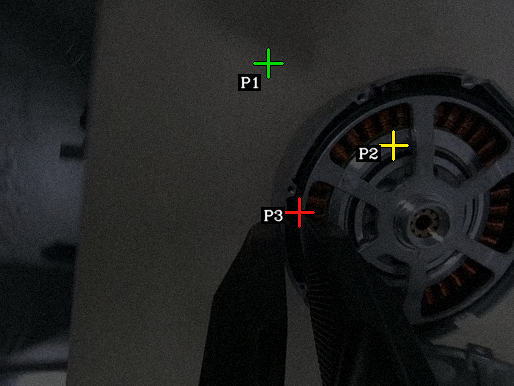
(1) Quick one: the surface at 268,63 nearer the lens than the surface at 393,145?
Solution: no
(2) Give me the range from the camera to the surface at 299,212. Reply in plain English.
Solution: 10.7 centimeters from the camera.
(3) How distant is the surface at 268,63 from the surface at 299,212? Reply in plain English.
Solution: It comes to 6.2 centimeters.
